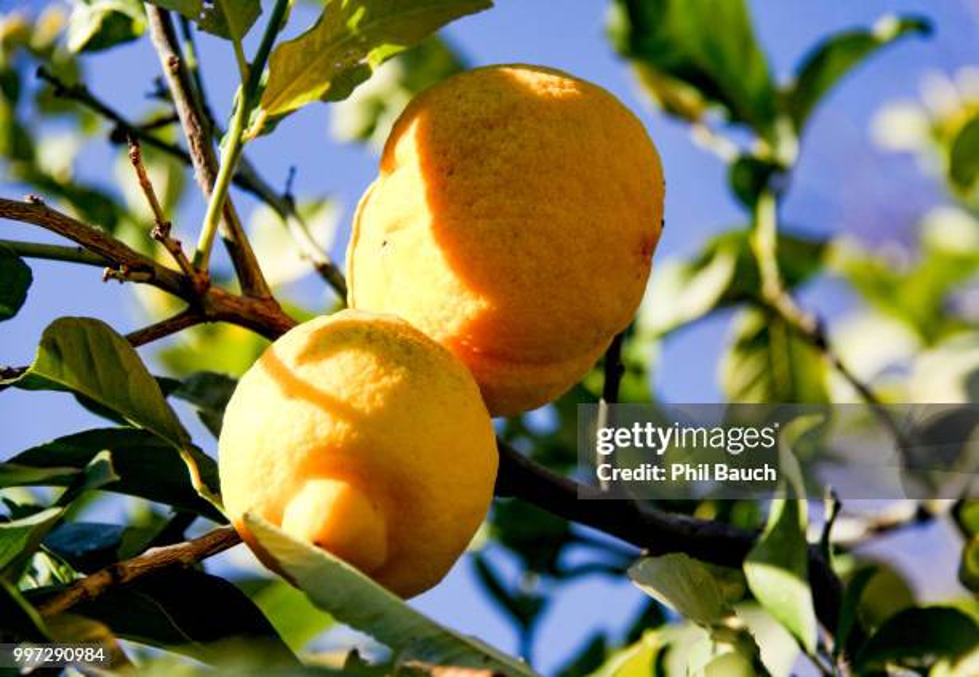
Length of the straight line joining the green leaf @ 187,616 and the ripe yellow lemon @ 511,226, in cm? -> 12.3
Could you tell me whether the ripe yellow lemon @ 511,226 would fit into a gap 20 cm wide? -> yes
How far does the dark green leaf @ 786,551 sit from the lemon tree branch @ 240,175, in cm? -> 23.5
